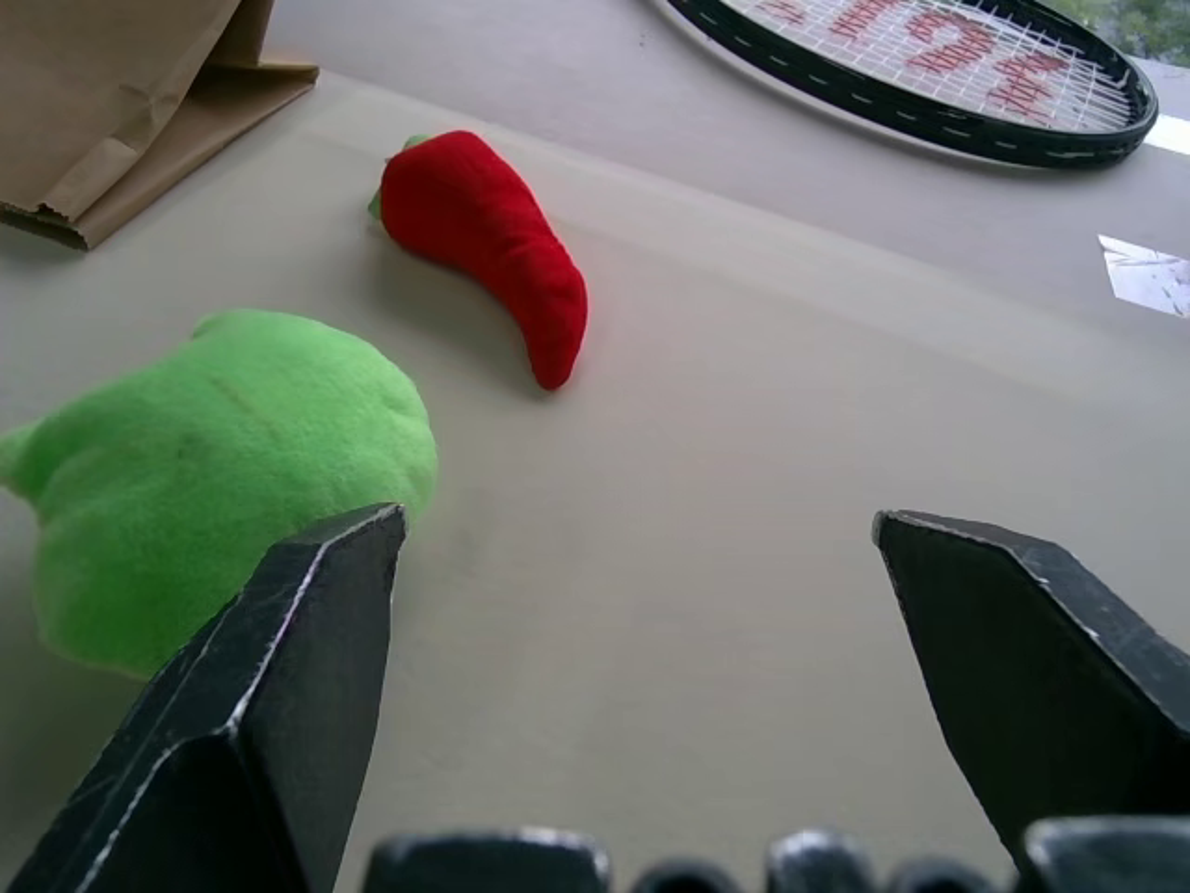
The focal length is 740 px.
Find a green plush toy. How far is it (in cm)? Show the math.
Position in the image: (274, 426)
Opposite edges: (36, 579), (398, 370)
Size in the image = sqrt((398 - 36)^2 + (579 - 370)^2) = 418 px
Real size: about 8.1 cm
Distance = focal length * real size / size in the image = 740 * 8.1 / 418 = 14.3 cm
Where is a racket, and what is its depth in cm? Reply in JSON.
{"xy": [993, 79], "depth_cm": 41.5}
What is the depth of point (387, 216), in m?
0.245
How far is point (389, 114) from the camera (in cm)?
29.6
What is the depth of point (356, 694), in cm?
8.0
